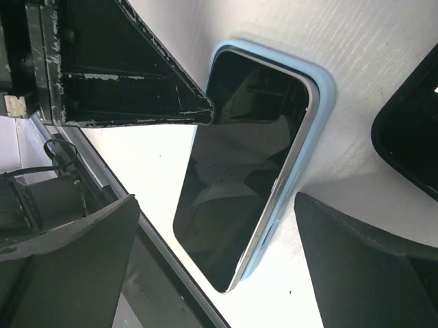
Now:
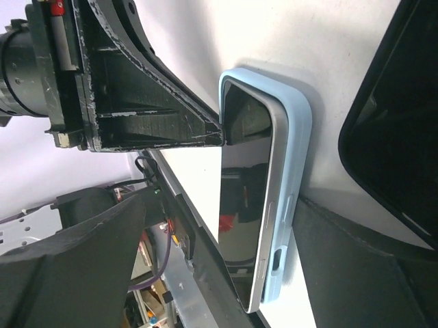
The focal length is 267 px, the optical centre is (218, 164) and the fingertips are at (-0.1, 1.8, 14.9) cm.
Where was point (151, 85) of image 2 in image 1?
[139, 43]
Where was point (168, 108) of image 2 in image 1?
[156, 76]
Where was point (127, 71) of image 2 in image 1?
[108, 16]
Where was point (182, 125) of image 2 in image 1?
[170, 98]
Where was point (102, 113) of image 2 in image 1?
[71, 72]
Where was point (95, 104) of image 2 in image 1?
[60, 58]
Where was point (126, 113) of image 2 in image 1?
[105, 76]
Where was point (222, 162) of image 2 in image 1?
[193, 146]
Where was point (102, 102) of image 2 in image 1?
[65, 55]
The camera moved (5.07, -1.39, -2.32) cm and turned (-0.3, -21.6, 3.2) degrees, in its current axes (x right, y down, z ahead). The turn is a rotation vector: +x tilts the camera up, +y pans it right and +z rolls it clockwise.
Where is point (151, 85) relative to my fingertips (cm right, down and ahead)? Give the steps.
Same point in image 1: (139, 43)
Lens distortion: small
Without the rotation = (139, 43) rotated by (0.3, 21.6, -3.2) degrees = (235, 48)
Parallax in x = 235 − 151 = 84 px
Pixels from centre = 235 − 218 = 17 px
Depth = (focal length × move right − pixels from centre × move ahead) / parallax = (267 × 5.07 − 17 × (-2.32)) / 84 = (1353.69 − (-39.44)) / 84 = 1393.13 / 84 = 16.6 cm
Right of the camera = (x − centre x) × depth / focal length = (151 − 218) × 16.6 / 267 = -4.2 cm
Down from the camera = (y − centre y) × depth / focal length = (85 − 164) × 16.6 / 267 = -4.9 cm
Offset = (right, down, depth) − fingertips = (-4.2, -4.9, 16.6) − (-0.1, 1.8, 14.9) = (-4.1, -6.7, 1.7) cm
Between the fingers? no
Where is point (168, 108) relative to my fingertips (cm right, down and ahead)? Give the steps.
Same point in image 1: (156, 76)
Lens distortion: small
Without the rotation = (156, 76) rotated by (0.3, 21.6, -3.2) degrees = (253, 77)
Parallax in x = 253 − 168 = 85 px
Pixels from centre = 253 − 218 = 35 px
Depth = (focal length × move right − pixels from centre × move ahead) / parallax = (267 × 5.07 − 35 × (-2.32)) / 85 = (1353.69 − (-81.2)) / 85 = 1434.89 / 85 = 16.9 cm
Right of the camera = (x − centre x) × depth / focal length = (168 − 218) × 16.9 / 267 = -3.2 cm
Down from the camera = (y − centre y) × depth / focal length = (108 − 164) × 16.9 / 267 = -3.5 cm
Offset = (right, down, depth) − fingertips = (-3.2, -3.5, 16.9) − (-0.1, 1.8, 14.9) = (-3.1, -5.3, 2.0) cm
Between the fingers? no
